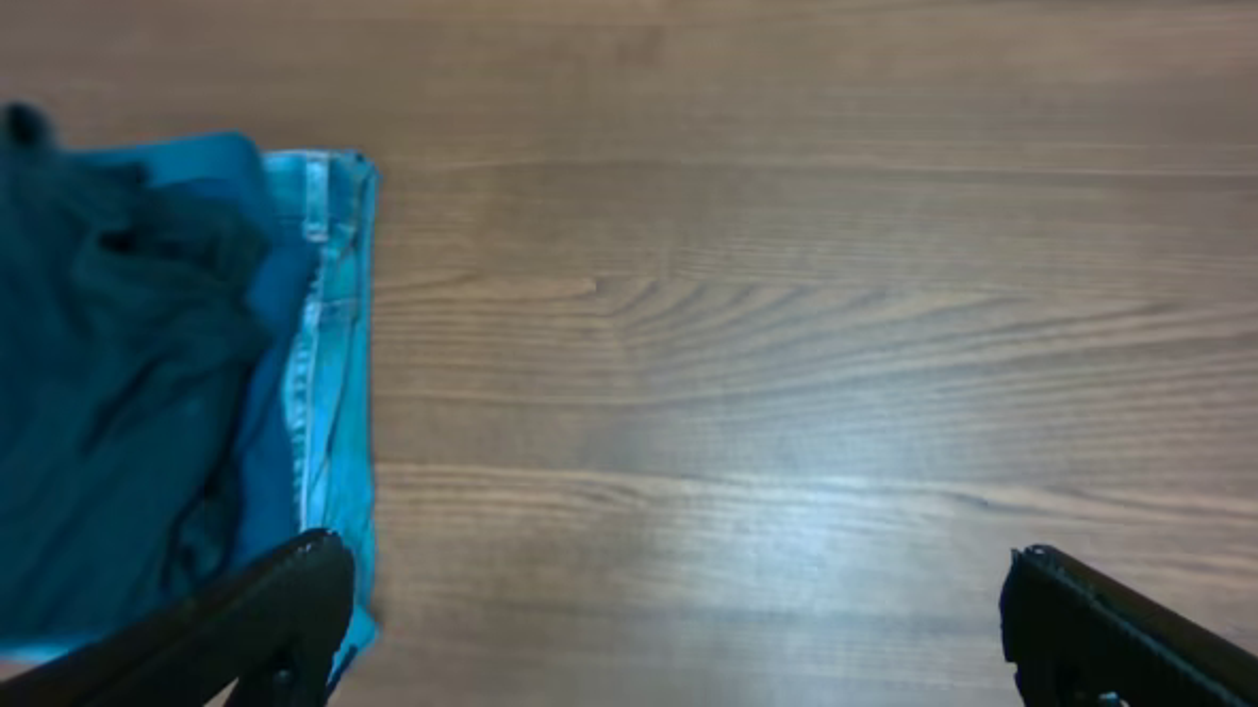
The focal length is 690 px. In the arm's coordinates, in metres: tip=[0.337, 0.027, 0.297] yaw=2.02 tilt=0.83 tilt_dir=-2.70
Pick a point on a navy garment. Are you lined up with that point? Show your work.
Navy garment: at (209, 165)
Spot straight below the gripper: (674, 588)
Error right in the picture ≈ -0.254 m
Error up in the picture ≈ 0.208 m
Picture right, in the arm's axes = (cos(yaw), sin(yaw)) = (cos(2.02), sin(2.02)) = (-0.434, 0.901)
Picture up, in the arm's axes = (-sin(yaw), cos(yaw)) = (-0.901, -0.434)
Move = error right × picture right + error up × picture up = -0.254 × (-0.434, 0.901) + 0.208 × (-0.901, -0.434) = (-0.077, -0.319) m
New position = tip + move = (0.337, 0.027) + (-0.077, -0.319) = (0.260, -0.292) m
Distance to move = √((-0.077)² + (-0.319)²) = 0.328 m
Lined up (within 0.02 m)? 0.328 ≥ 0.02, so no
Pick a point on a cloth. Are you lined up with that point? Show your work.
Cloth: at (135, 343)
Spot straight below the gripper: (674, 588)
Error right in the picture ≈ -0.258 m
Error up in the picture ≈ 0.103 m
Picture right, in the arm's axes = (cos(yaw), sin(yaw)) = (cos(2.02), sin(2.02)) = (-0.434, 0.901)
Picture up, in the arm's axes = (-sin(yaw), cos(yaw)) = (-0.901, -0.434)
Move = error right × picture right + error up × picture up = -0.258 × (-0.434, 0.901) + 0.103 × (-0.901, -0.434) = (0.019, -0.277) m
New position = tip + move = (0.337, 0.027) + (0.019, -0.277) = (0.356, -0.250) m
Distance to move = √(0.019² + (-0.277)²) = 0.278 m
Lined up (within 0.02 m)? 0.278 ≥ 0.02, so no
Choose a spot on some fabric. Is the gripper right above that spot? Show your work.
Fabric: at (324, 182)
Spot straight below the gripper: (674, 588)
Error right in the picture ≈ -0.206 m
Error up in the picture ≈ 0.215 m
Picture right, in the arm's axes = (cos(yaw), sin(yaw)) = (cos(2.02), sin(2.02)) = (-0.434, 0.901)
Picture up, in the arm's axes = (-sin(yaw), cos(yaw)) = (-0.901, -0.434)
Move = error right × picture right + error up × picture up = -0.206 × (-0.434, 0.901) + 0.215 × (-0.901, -0.434) = (-0.104, -0.279) m
New position = tip + move = (0.337, 0.027) + (-0.104, -0.279) = (0.233, -0.252) m
Distance to move = √((-0.104)² + (-0.279)²) = 0.298 m
Lined up (within 0.02 m)? 0.298 ≥ 0.02, so no
